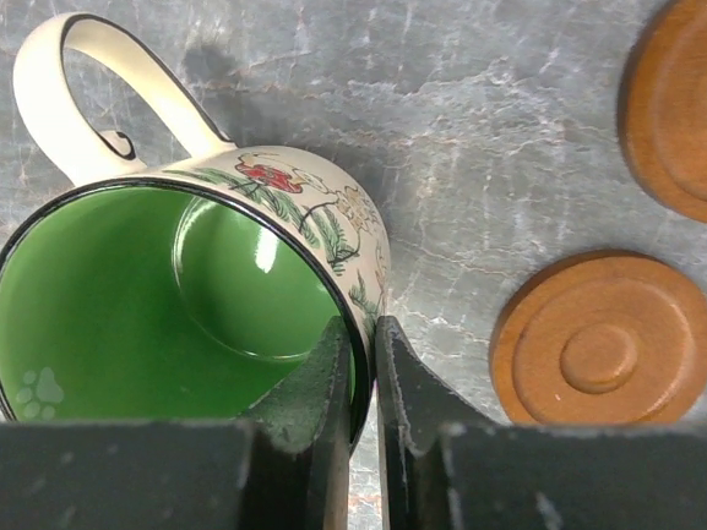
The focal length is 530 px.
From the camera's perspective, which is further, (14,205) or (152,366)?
(14,205)

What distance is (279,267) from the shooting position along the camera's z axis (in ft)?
0.660

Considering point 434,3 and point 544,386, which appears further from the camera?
point 544,386

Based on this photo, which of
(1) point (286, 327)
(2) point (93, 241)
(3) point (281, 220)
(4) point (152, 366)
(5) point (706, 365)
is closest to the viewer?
(3) point (281, 220)

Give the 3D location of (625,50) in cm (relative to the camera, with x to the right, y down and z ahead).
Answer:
(11.5, -9.1, 21.9)

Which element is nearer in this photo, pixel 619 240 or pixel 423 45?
pixel 423 45

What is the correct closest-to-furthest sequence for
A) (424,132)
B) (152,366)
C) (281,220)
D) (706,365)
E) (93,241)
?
(281,220)
(93,241)
(152,366)
(424,132)
(706,365)

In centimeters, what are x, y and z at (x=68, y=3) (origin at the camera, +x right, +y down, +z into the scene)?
(-11.8, -10.9, 22.1)

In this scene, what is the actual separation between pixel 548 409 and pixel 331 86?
0.622ft

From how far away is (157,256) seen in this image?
0.191 metres

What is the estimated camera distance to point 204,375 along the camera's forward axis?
0.194 metres

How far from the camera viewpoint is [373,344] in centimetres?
12.8

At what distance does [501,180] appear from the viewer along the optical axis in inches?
9.38

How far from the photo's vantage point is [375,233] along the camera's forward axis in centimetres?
18.7

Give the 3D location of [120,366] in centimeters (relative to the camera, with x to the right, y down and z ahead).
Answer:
(-7.6, 3.3, 17.4)

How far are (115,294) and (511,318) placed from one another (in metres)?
0.170

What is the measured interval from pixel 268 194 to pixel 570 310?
0.172 meters

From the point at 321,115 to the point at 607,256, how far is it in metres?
0.144

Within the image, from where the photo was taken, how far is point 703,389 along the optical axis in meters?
0.270

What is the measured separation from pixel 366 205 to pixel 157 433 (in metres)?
0.166

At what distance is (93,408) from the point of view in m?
0.162

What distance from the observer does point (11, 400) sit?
0.143 meters

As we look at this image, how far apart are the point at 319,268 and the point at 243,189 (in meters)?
0.028
